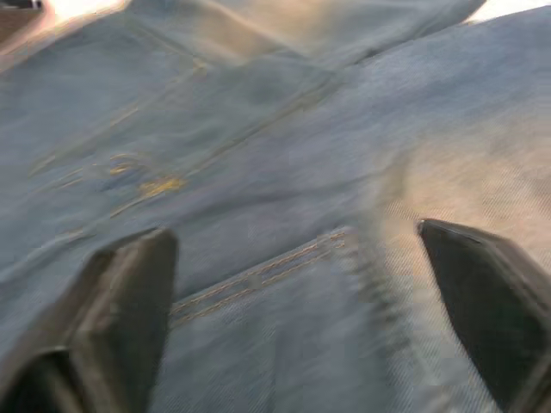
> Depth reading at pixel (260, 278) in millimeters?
The depth is 154 millimeters.
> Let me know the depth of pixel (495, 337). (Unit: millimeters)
The camera is 68 millimeters from pixel (495, 337).
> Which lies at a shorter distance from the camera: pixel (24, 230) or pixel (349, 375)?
Pixel (349, 375) is closer to the camera.
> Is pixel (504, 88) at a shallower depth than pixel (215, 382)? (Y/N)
N
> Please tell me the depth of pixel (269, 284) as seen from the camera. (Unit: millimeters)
Somewhere near 152 millimeters.
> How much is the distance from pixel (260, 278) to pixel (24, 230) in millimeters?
About 137 millimeters.
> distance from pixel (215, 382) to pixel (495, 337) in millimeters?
Approximately 103 millimeters.
